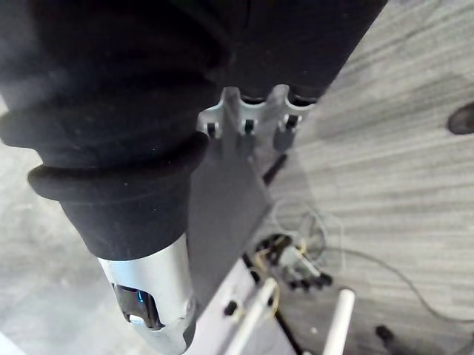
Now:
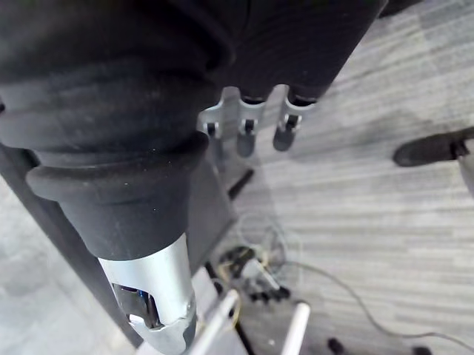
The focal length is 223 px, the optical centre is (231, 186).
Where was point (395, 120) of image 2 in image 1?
[447, 83]
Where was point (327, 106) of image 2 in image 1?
[366, 75]
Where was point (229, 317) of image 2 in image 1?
[269, 305]
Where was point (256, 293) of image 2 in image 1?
[295, 280]
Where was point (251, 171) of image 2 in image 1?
[284, 156]
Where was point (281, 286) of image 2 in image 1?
[321, 273]
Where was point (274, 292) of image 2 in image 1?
[315, 279]
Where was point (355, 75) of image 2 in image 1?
[395, 38]
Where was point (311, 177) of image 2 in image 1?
[351, 156]
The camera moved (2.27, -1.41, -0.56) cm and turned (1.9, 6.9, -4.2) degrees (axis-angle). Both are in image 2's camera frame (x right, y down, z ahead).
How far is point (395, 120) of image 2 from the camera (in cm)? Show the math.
Match in image 1: (447, 83)
Lens distortion: small
Without the rotation = (447, 83) rotated by (-1.9, -6.9, 4.2) degrees = (404, 115)
Shift in x = 404 - 395 = 9 px, too small to triangulate
Estimated depth ≈ 52.2 cm
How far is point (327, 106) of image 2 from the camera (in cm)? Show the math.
Match in image 1: (366, 75)
Lens distortion: small
Without the rotation = (366, 75) rotated by (-1.9, -6.9, 4.2) degrees = (337, 99)
Shift in x = 337 - 327 = 10 px
Pixels from centre = 337 - 231 = 106 px
Depth = (focal length * move right - pixels from centre * move ahead) / shift = (223 * 2.27 - 106 * (-0.56)) / 10 = (506.21 - (-59.36)) / 10 = 565.57 / 10 = 56.6 cm
